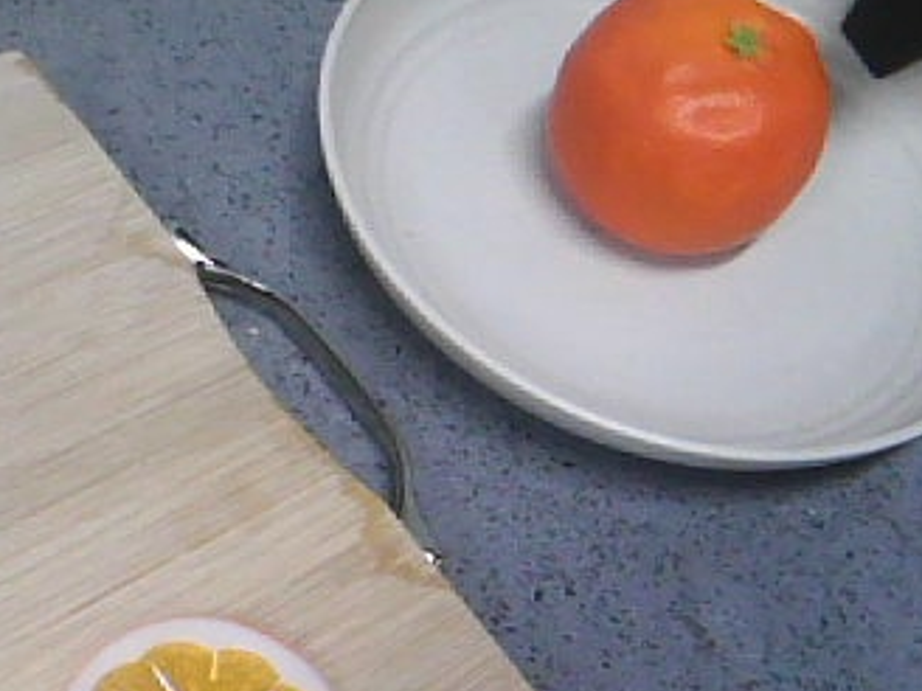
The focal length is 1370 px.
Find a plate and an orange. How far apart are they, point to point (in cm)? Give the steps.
Plate: pixel (836, 341), depth: about 37.9 cm
Orange: pixel (692, 96), depth: about 34.0 cm
Difference across the image: about 7.3 cm
Depth difference = 37.9 - 34.0 = 3.9 cm
Straight-line distance = sqrt(difference across the image^2 + depth difference^2) = sqrt(7.3^2 + 3.9^2) = 8.3 cm
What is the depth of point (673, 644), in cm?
32.1
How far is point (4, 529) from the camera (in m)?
0.289
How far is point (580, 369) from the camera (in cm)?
35.9
